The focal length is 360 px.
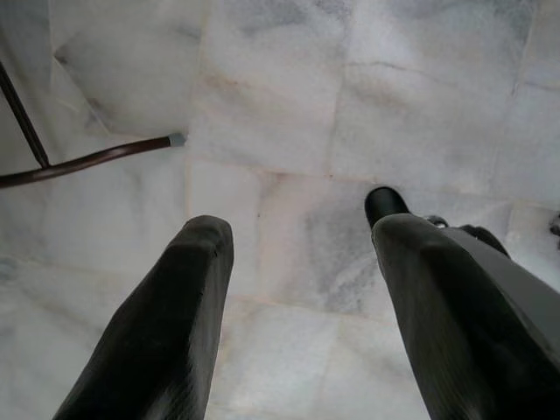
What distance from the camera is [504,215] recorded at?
60.8 centimetres

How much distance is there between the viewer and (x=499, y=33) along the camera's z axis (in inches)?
22.79

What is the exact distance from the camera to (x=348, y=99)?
620mm

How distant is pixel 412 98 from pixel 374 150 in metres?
0.109

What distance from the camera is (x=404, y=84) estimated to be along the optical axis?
606mm

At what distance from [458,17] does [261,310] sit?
0.617m

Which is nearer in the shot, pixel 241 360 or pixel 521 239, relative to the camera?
pixel 521 239

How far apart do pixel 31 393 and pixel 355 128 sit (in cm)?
96.5

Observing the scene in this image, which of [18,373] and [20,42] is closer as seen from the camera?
[20,42]

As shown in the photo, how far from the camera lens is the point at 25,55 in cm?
73.2

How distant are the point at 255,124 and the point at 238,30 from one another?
0.561 feet

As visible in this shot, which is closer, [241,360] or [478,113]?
[478,113]

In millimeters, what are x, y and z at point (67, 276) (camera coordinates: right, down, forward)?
(-487, 146, 795)

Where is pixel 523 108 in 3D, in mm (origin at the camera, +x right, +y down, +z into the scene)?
(397, -170, 586)

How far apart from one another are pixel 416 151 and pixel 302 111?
0.212m

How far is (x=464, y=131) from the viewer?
60.2cm

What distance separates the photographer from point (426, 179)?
617 millimetres

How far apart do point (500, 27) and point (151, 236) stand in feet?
2.371

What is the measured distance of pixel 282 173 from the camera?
0.649 meters

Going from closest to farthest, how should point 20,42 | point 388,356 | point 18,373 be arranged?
point 388,356
point 20,42
point 18,373

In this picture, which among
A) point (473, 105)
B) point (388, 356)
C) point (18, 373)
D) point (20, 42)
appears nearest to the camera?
point (473, 105)

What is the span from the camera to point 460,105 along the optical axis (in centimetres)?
59.8

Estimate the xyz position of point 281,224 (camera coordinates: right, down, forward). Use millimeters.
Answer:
(-5, 25, 659)
